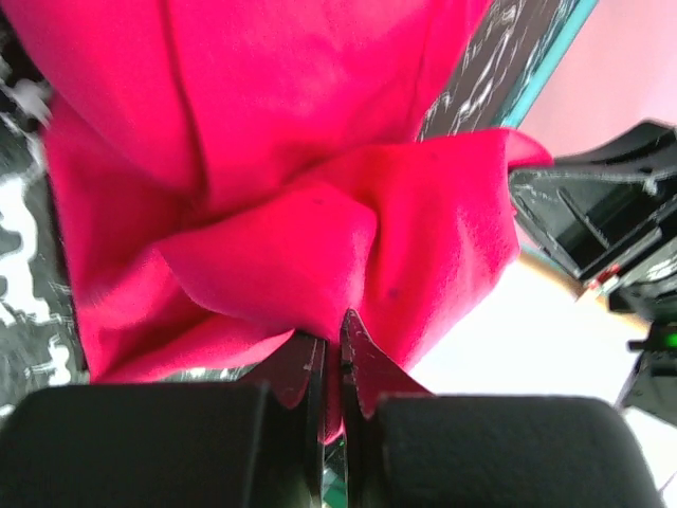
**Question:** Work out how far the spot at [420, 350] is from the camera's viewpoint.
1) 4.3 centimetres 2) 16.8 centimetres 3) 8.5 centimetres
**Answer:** 2

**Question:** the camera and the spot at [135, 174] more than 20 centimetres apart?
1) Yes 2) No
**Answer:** 2

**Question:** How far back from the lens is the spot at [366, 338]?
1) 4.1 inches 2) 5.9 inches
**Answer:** 1

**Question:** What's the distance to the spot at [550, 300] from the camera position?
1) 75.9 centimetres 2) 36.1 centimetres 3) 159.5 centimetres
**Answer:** 1

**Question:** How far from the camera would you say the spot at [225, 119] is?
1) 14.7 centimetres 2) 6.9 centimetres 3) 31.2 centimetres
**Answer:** 1

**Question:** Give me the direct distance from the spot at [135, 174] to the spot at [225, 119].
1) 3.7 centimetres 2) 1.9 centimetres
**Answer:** 1

